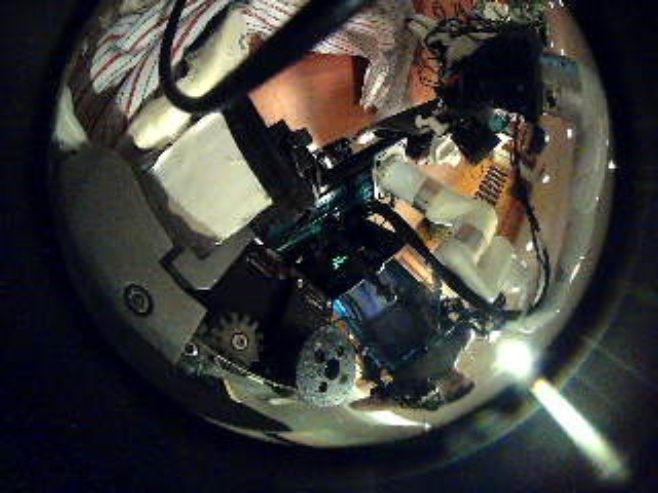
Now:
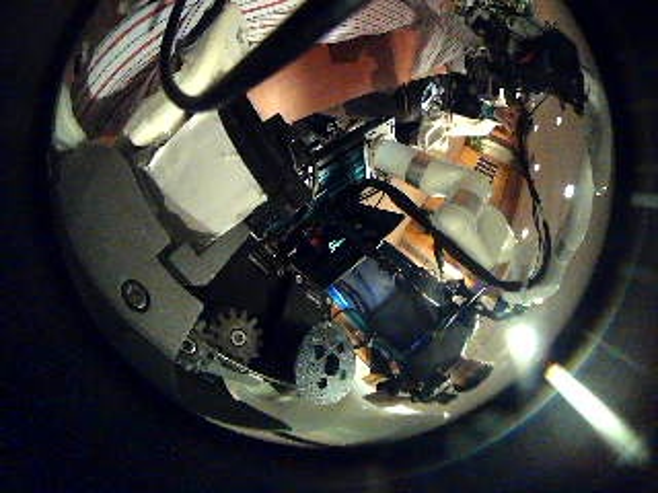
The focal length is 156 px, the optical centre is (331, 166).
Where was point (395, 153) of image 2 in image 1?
[405, 175]
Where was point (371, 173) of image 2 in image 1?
[379, 193]
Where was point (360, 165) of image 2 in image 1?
[368, 185]
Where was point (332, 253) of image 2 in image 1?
[335, 270]
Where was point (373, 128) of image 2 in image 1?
[384, 149]
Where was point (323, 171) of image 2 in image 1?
[331, 193]
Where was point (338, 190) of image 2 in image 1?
[344, 209]
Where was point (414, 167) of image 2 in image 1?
[423, 192]
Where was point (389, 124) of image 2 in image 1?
[401, 144]
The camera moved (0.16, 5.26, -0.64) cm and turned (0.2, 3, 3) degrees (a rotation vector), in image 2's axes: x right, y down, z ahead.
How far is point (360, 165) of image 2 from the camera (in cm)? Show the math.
In image 1: (368, 185)
Lens distortion: small
With the camera's turn undone = (368, 185) rotated by (-0.2, -3, -3) degrees = (360, 184)
Disparity in y = 184 - 165 = 19 px
Pixels from centre = 184 - 166 = 18 px
Depth = (focal length * move down - pixels from centre * move ahead) / disparity = (156 * 5.26 - 18 * (-0.64)) / 19 = (820.56 - (-11.52)) / 19 = 832.08 / 19 = 43.8 cm
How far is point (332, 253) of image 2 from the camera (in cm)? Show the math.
In image 1: (335, 270)
Lens distortion: too large to triangulate
Depth by eye ~ 39.2 cm
